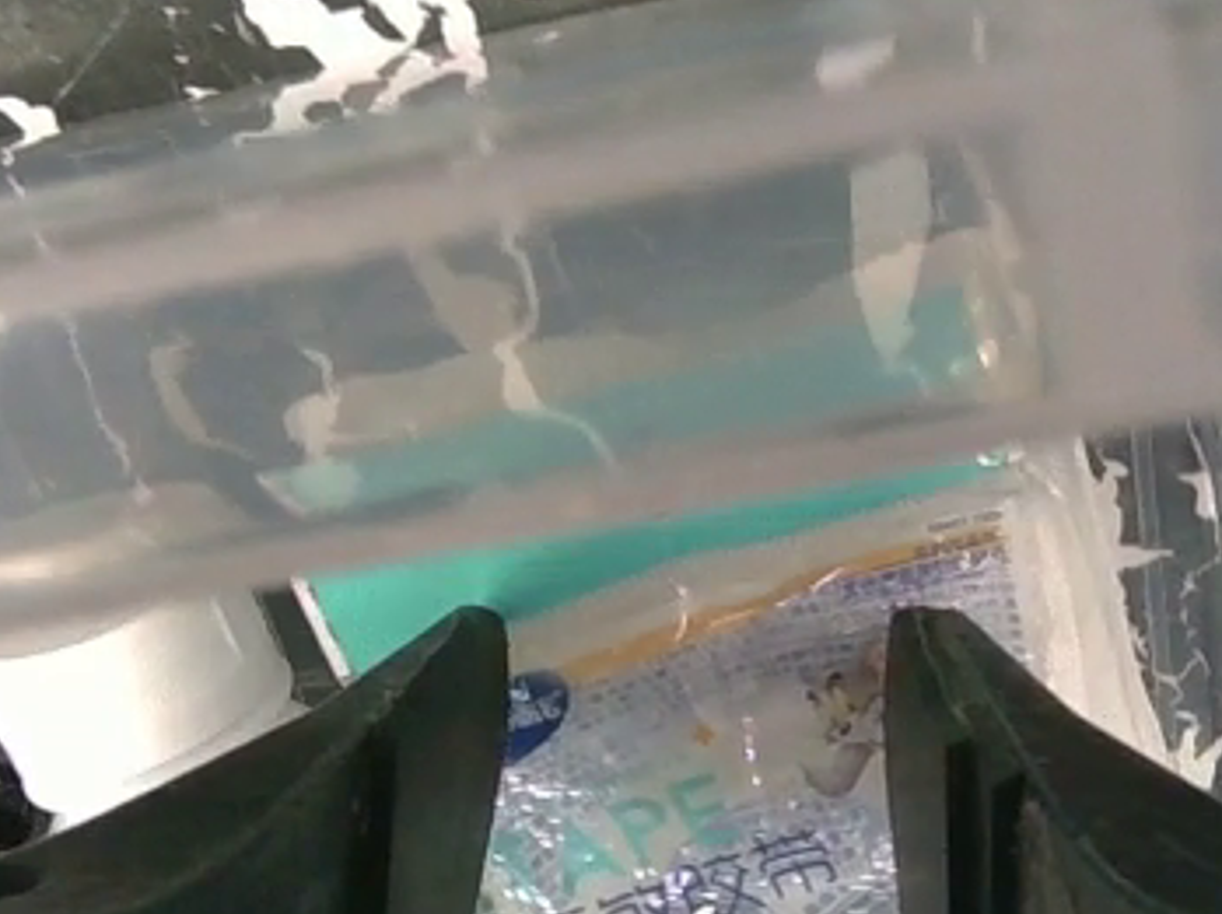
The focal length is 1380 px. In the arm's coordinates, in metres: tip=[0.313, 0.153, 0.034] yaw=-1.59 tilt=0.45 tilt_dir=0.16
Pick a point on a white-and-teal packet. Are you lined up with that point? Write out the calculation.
White-and-teal packet: pixel (719, 901)
Going straight down, the gripper lands at: (694, 633)
Offset right in the picture ≈ 0.004 m
Offset up in the picture ≈ -0.032 m
Picture right, in the arm's axes = (cos(yaw), sin(yaw)) = (cos(-1.59), sin(-1.59)) = (-0.019, -1.000)
Picture up, in the arm's axes = (-sin(yaw), cos(yaw)) = (1.000, -0.019)
Move = offset right × picture right + offset up × picture up = 0.004 × (-0.019, -1.000) + (-0.032) × (1.000, -0.019) = (-0.032, -0.003) m
Goal = tip + move = (0.313, 0.153) + (-0.032, -0.003) = (0.281, 0.150) m
Length of the move = √((-0.032)² + (-0.003)²) = 0.032 m
Lined up (within 0.02 m)? 0.032 ≥ 0.02, so no
